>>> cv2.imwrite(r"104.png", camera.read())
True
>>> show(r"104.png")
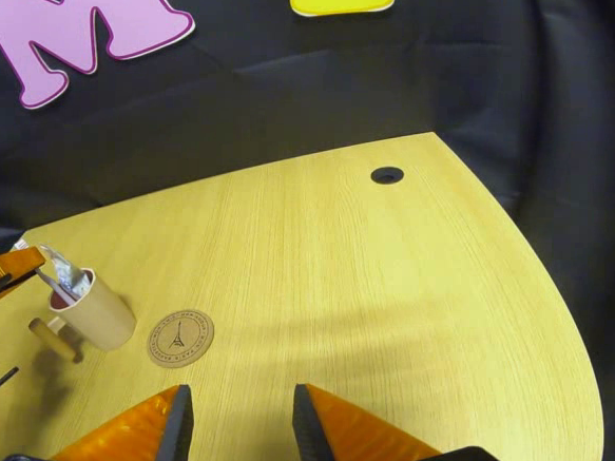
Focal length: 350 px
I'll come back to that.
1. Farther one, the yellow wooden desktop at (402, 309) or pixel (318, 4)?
pixel (318, 4)
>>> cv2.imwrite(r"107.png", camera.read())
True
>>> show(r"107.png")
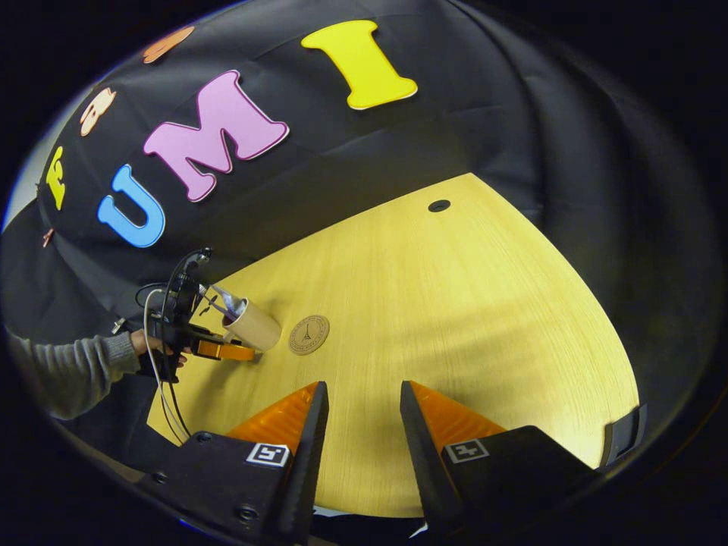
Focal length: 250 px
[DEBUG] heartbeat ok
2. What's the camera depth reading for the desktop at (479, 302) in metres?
0.281
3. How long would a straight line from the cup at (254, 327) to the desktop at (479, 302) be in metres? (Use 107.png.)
0.368
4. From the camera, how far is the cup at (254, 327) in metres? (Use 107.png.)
0.398
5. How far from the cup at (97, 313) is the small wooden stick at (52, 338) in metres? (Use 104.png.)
0.076
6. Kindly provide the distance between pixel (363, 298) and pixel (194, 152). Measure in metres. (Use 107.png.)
0.594
